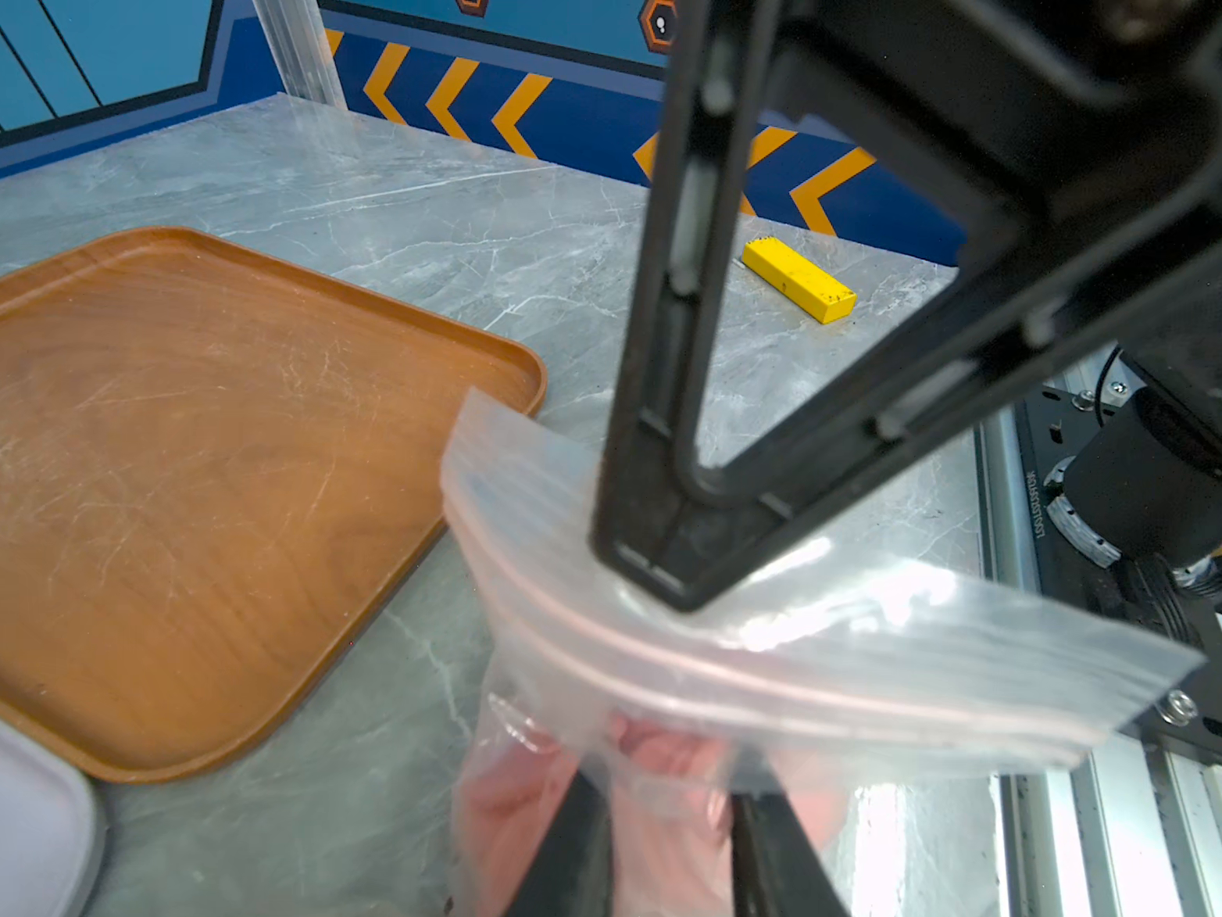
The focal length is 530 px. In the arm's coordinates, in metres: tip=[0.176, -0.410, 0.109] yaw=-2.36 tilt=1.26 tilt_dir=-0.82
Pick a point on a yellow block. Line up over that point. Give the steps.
Yellow block: at (788, 271)
Spot straight below the gripper: (677, 757)
Error right in the picture ≈ 0.088 m
Error up in the picture ≈ 0.326 m
Picture right, in the arm's axes = (cos(yaw), sin(yaw)) = (cos(-2.36), sin(-2.36)) = (-0.710, -0.704)
Picture up, in the arm's axes = (-sin(yaw), cos(yaw)) = (0.704, -0.710)
Move = error right · picture right + error up · picture up = 0.088 · (-0.710, -0.704) + 0.326 · (0.704, -0.710) = (0.167, -0.293) m
Goal = tip + move = (0.176, -0.410) + (0.167, -0.293) = (0.343, -0.703) m
Length of the move = √(0.167² + (-0.293)²) = 0.337 m
Lined up already (within 0.02 m)? 0.337 ≥ 0.02, so no
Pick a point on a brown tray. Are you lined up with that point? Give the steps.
Brown tray: at (200, 408)
Spot straight below the gripper: (677, 757)
Error right in the picture ≈ -0.225 m
Error up in the picture ≈ 0.167 m
Picture right, in the arm's axes = (cos(yaw), sin(yaw)) = (cos(-2.36), sin(-2.36)) = (-0.710, -0.704)
Picture up, in the arm's axes = (-sin(yaw), cos(yaw)) = (0.704, -0.710)
Move = error right · picture right + error up · picture up = -0.225 · (-0.710, -0.704) + 0.167 · (0.704, -0.710) = (0.277, 0.040) m
Goal = tip + move = (0.176, -0.410) + (0.277, 0.040) = (0.453, -0.370) m
Length of the move = √(0.277² + 0.040²) = 0.280 m
Lined up (within 0.02 m)? 0.280 ≥ 0.02, so no
